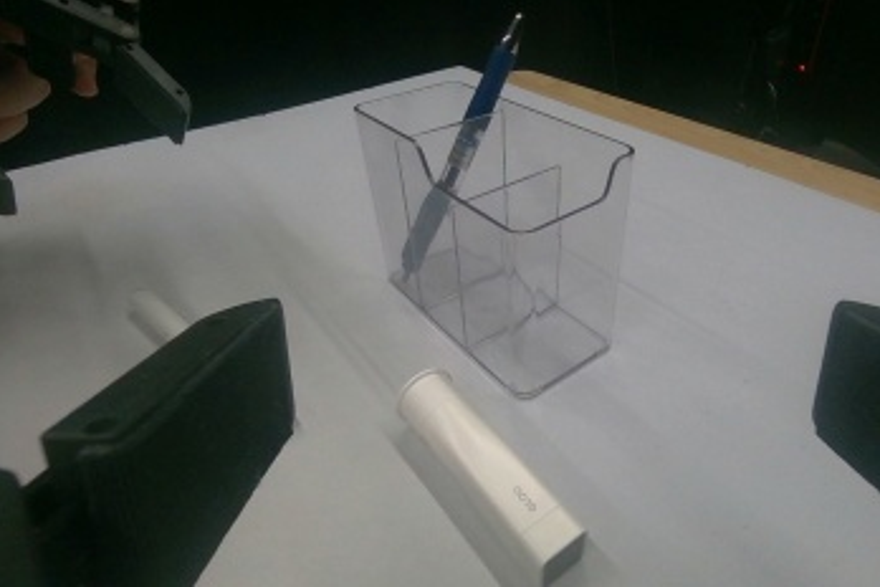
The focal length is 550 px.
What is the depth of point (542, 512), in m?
0.176
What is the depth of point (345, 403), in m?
0.246
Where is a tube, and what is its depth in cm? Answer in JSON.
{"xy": [494, 487], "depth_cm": 18.5}
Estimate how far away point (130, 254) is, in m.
0.355
